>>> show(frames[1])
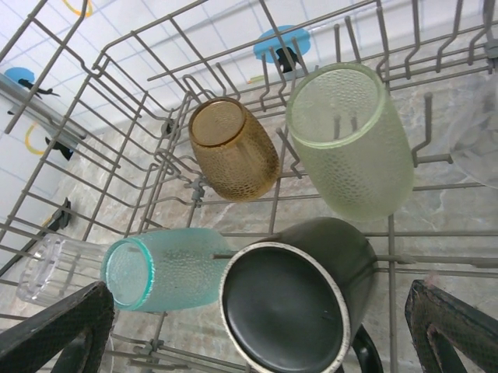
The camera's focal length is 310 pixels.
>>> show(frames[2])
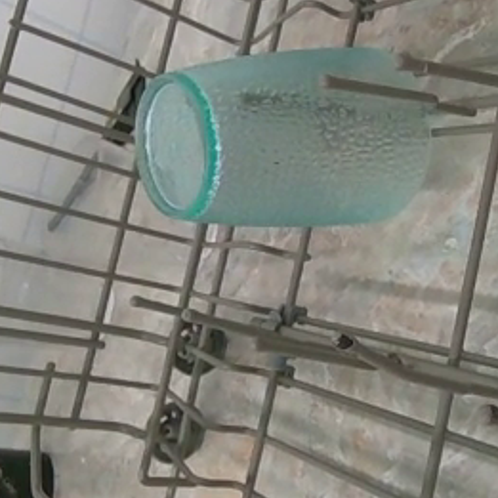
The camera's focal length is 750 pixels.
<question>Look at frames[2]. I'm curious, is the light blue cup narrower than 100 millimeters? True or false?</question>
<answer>True.</answer>
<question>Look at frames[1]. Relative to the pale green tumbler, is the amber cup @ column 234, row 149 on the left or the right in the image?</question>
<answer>left</answer>
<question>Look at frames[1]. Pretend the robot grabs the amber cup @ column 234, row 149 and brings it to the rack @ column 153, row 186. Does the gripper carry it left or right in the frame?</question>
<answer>left</answer>
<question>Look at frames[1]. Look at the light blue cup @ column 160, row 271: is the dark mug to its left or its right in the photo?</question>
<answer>right</answer>
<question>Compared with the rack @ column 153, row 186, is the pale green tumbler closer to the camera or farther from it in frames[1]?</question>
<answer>closer</answer>
